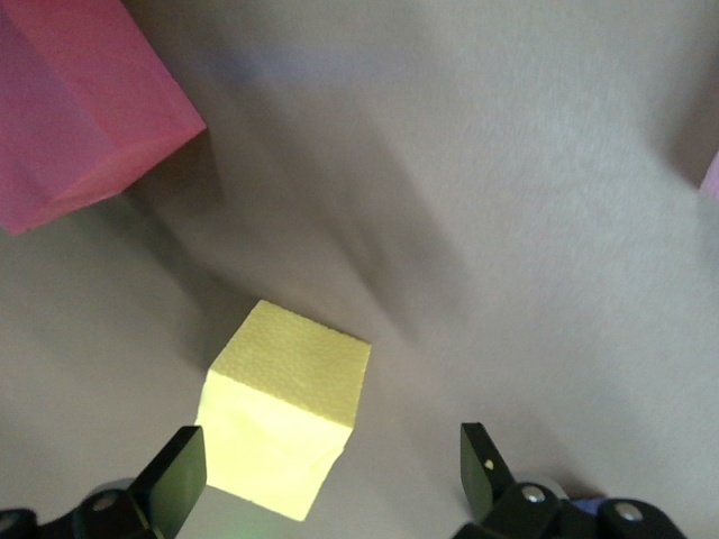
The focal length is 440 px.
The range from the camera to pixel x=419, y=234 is 19.2 centimeters.
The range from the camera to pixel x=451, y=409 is 22.8 centimeters.
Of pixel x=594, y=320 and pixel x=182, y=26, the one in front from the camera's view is pixel x=182, y=26.
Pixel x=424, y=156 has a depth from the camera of 17.8 centimeters.
